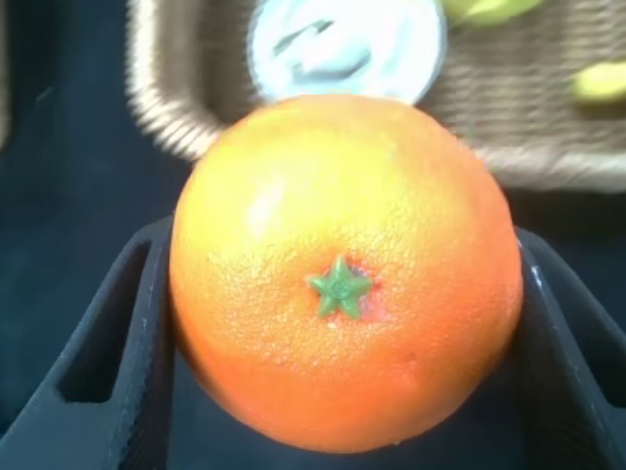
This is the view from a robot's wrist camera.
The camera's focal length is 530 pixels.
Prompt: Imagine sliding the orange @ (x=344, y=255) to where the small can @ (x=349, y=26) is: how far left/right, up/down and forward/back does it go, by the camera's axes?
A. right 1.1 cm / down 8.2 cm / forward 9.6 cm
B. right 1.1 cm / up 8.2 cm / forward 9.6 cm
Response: B.

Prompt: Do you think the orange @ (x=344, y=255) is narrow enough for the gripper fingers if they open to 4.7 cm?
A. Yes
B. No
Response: B.

